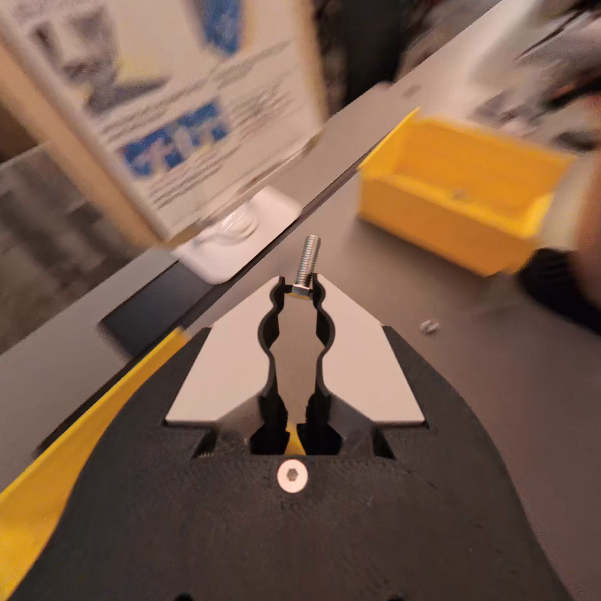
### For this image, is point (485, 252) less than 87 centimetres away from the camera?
yes

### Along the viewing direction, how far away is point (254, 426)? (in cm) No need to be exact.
about 7 centimetres

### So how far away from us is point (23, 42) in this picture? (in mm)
about 179 millimetres

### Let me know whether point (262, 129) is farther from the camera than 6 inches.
yes

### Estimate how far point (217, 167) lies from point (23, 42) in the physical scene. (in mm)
about 160 millimetres

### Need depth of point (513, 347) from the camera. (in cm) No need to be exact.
about 38 centimetres

